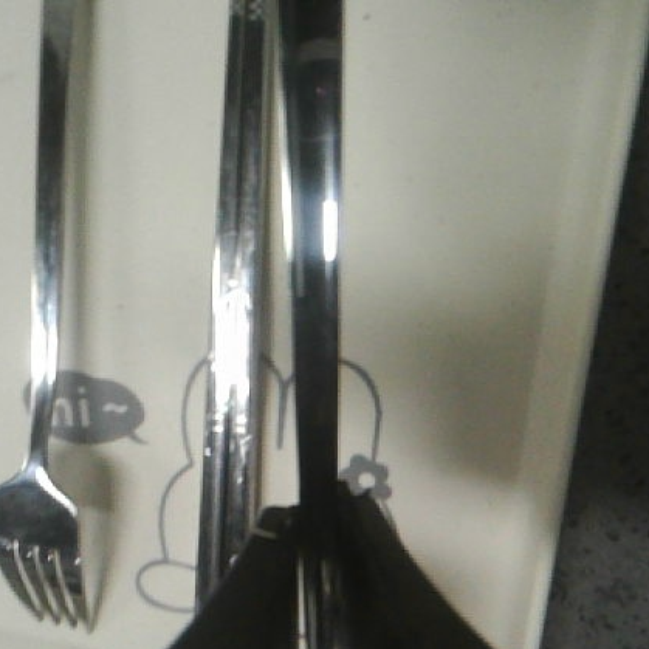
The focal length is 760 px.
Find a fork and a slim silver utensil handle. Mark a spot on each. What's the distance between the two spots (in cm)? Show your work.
Fork: pixel (31, 518), depth ≈ 18.3 cm
Slim silver utensil handle: pixel (231, 448), depth ≈ 18.2 cm
Difference across the image ≈ 5.0 cm
Depth difference = 18.3 − 18.2 = 0.1 cm
Distance = √(difference across the image² + depth difference²) = √(5.0² + 0.1²) = 5.0 cm
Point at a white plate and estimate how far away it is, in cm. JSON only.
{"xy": [490, 109], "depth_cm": 15.3}
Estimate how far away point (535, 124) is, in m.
0.152
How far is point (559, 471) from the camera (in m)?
0.162
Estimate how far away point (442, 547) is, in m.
0.175
